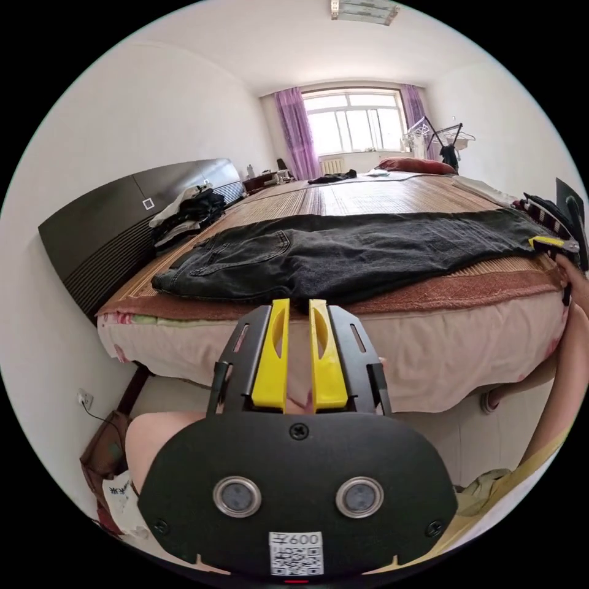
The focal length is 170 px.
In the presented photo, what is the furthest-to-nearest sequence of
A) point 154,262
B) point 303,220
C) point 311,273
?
point 154,262 → point 303,220 → point 311,273

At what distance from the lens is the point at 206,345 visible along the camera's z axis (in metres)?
0.361

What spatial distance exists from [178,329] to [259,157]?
4.949m

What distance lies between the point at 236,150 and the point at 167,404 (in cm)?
423.6

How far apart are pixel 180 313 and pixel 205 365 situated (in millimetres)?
160

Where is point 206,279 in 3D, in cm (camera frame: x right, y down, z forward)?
(-23.6, -5.3, 41.5)

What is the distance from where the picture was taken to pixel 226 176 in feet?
7.799

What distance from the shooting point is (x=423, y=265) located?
298 mm

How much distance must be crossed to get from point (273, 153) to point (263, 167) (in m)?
1.347

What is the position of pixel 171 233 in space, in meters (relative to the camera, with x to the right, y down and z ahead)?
(-1.004, -0.529, 1.114)

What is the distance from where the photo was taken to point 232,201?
249.1cm

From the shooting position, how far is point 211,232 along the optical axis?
1.002m

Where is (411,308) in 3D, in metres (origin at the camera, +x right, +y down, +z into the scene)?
(0.198, 0.016, 0.260)

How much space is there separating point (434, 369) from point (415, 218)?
501 millimetres

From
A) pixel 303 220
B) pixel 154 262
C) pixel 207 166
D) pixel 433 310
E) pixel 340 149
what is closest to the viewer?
pixel 433 310

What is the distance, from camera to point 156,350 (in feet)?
1.408

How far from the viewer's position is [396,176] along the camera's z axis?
1.365 metres

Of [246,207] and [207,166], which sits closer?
[246,207]

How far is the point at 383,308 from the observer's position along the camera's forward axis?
0.275m

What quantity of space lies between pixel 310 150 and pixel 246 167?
2477 millimetres

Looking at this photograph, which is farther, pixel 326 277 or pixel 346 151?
pixel 346 151

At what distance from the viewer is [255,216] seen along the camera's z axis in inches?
39.89

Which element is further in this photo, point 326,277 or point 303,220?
point 303,220
